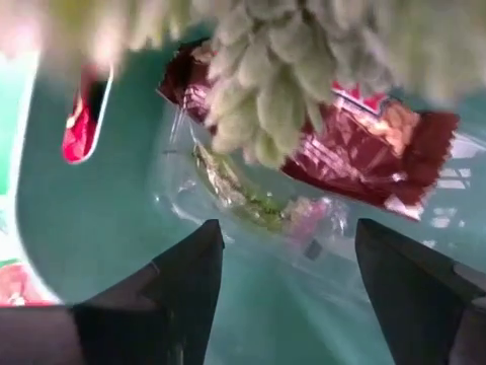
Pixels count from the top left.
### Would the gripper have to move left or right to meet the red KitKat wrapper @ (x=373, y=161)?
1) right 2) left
1

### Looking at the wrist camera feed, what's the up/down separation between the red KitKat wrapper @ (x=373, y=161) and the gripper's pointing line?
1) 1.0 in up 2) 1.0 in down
1

